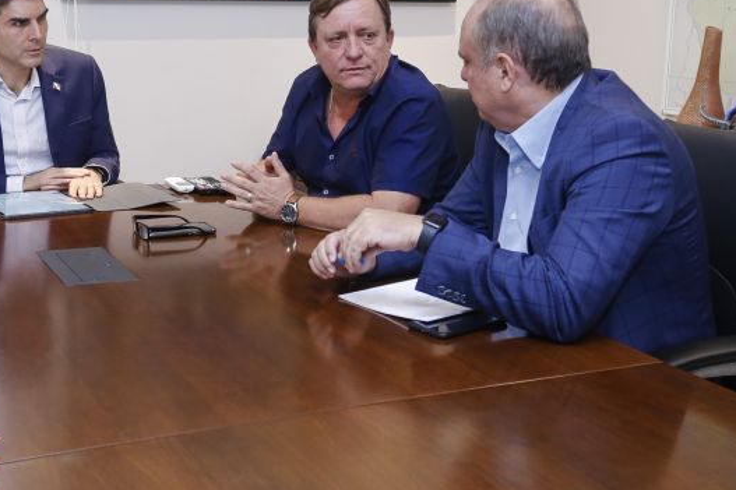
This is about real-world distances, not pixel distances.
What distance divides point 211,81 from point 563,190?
249cm

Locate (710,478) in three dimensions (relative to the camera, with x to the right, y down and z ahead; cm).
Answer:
(35, 24, 105)

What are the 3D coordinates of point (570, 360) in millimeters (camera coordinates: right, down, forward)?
(279, 160, 1398)

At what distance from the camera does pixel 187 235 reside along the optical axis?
2.06 m

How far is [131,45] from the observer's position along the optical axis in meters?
3.67

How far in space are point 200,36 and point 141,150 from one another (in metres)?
0.50

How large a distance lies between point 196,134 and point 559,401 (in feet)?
9.47

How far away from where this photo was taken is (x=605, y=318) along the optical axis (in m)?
1.68

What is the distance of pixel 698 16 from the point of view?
393 cm

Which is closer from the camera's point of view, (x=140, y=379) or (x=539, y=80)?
(x=140, y=379)

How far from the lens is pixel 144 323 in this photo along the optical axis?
4.86 feet

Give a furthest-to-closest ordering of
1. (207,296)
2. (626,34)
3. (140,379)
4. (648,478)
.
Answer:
(626,34) > (207,296) > (140,379) > (648,478)

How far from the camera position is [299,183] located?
8.46 ft

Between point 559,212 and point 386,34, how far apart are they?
0.99 m

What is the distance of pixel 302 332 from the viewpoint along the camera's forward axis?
1451 millimetres

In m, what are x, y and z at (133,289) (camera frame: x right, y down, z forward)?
(-0.40, 0.08, 1.65)

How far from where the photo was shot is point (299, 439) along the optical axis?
109 cm

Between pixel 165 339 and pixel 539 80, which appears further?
pixel 539 80

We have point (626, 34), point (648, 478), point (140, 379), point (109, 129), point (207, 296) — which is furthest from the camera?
point (626, 34)

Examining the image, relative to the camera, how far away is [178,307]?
156 cm

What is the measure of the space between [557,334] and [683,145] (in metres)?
0.56

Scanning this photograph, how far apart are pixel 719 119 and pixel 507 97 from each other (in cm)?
203

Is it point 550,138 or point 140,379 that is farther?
point 550,138
